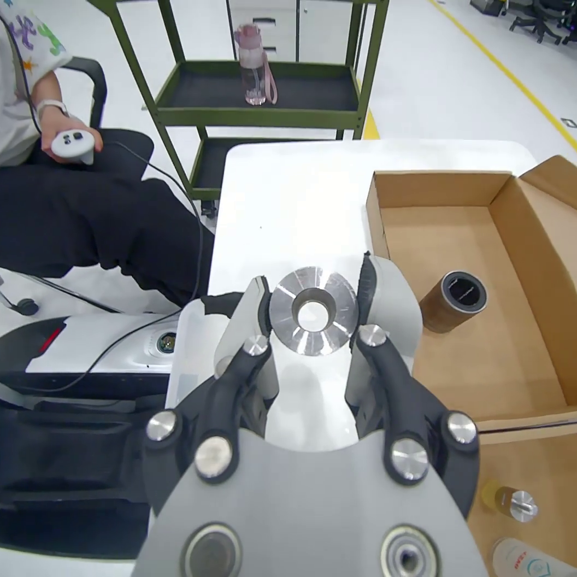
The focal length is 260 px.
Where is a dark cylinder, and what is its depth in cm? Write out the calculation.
Pixel: (459, 295)
Edge pixels: (438, 282), (464, 321)
Apparent size = √((464 − 438)² + (321 − 282)²) = 47 px
Actual size ≈ 4.9 cm
Depth = focal length × actual size / apparent size = 260 × 4.9 / 47 = 27.1 cm
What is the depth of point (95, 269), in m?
0.96
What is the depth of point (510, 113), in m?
1.56
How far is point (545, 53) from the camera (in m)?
2.13
